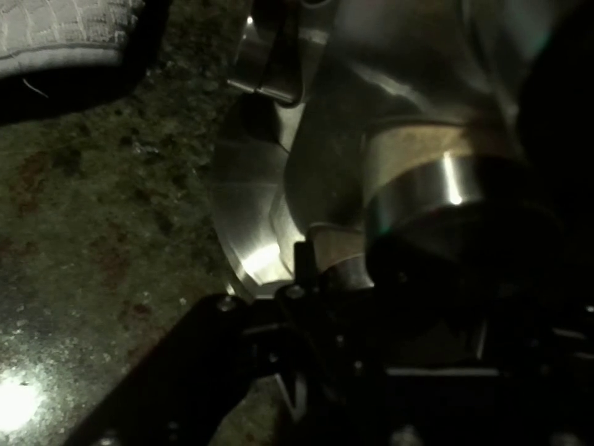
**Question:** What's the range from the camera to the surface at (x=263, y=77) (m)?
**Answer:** 0.196 meters

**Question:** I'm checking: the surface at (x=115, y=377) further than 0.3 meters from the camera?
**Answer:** nope

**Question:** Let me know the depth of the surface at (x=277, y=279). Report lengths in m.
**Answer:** 0.209 meters

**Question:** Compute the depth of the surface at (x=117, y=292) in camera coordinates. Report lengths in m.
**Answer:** 0.214 meters

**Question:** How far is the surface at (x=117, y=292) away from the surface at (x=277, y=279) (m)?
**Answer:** 0.077 meters

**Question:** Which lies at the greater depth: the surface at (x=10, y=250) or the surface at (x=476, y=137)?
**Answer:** the surface at (x=10, y=250)

